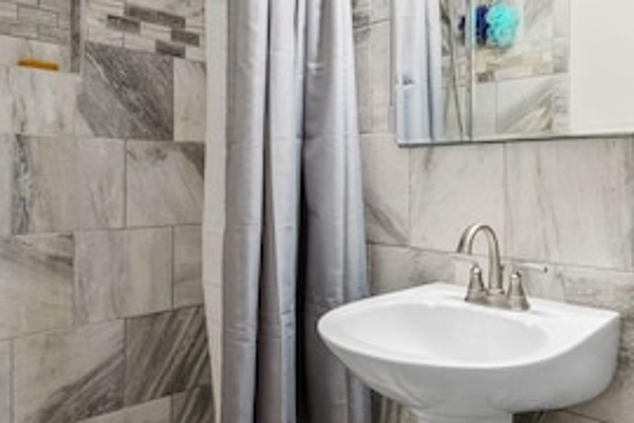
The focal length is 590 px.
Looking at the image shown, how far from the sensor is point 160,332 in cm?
222

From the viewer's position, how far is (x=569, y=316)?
1.09 m

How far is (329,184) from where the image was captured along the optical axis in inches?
61.3

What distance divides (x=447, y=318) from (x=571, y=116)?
51 cm

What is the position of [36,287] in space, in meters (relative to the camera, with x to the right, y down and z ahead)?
(-0.77, 0.21, 2.00)

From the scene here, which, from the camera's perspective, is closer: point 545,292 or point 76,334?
point 545,292

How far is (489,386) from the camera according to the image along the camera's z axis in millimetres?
933

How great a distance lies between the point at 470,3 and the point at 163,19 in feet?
3.94

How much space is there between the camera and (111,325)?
6.98ft

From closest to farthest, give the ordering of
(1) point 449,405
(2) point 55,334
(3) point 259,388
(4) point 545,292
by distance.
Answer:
(1) point 449,405, (4) point 545,292, (3) point 259,388, (2) point 55,334

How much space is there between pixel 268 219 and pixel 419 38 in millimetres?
602

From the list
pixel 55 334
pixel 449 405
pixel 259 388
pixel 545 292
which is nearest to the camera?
pixel 449 405

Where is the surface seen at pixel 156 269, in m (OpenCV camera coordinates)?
(-0.50, 0.19, 2.21)

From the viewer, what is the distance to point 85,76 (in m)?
2.04

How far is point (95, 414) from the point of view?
2103 millimetres

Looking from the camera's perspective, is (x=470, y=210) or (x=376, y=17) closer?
(x=470, y=210)

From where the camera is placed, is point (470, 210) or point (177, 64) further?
point (177, 64)

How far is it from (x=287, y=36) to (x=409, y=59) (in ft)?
1.04

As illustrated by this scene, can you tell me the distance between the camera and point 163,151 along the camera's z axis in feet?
7.24

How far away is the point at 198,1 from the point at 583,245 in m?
1.71

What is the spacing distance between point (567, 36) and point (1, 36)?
1.63 meters

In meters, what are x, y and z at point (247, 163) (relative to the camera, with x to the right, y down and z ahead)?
(-0.14, -0.12, 1.46)

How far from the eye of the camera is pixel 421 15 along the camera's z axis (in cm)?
151
